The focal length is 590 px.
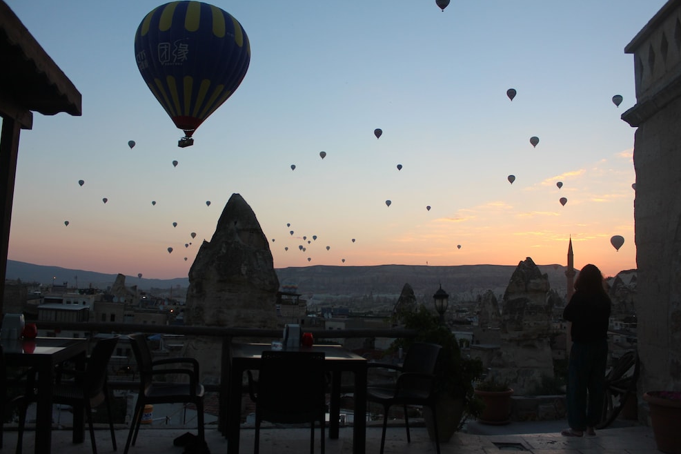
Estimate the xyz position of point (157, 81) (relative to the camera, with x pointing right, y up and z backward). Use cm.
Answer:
(-316, 252, -1012)

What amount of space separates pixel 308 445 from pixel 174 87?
758 cm

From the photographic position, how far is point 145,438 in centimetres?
411

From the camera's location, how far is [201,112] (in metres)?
10.4

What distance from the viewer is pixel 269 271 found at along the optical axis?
862 inches

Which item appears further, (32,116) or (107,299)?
(107,299)

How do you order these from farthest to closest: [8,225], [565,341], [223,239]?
[565,341] > [223,239] > [8,225]

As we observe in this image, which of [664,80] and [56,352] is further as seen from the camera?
[664,80]

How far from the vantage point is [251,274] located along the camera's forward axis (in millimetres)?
21329

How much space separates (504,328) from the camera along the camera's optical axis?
12006 millimetres

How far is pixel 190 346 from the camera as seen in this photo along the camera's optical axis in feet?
62.9

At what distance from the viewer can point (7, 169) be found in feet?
13.9

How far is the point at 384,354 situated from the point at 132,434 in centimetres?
190

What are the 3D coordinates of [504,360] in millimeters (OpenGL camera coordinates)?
(3408, -2771, -12179)

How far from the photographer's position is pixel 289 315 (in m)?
51.0

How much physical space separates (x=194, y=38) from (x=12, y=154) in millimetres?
6175

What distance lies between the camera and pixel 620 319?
36959 millimetres

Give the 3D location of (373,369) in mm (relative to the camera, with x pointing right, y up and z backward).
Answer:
(1096, -4723, -19447)

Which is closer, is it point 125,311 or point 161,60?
point 161,60

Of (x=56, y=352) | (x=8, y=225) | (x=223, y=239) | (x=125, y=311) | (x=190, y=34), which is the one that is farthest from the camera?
(x=125, y=311)

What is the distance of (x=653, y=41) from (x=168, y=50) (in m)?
7.52

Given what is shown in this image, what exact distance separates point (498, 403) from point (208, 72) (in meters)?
7.08

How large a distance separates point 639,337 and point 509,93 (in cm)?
1381
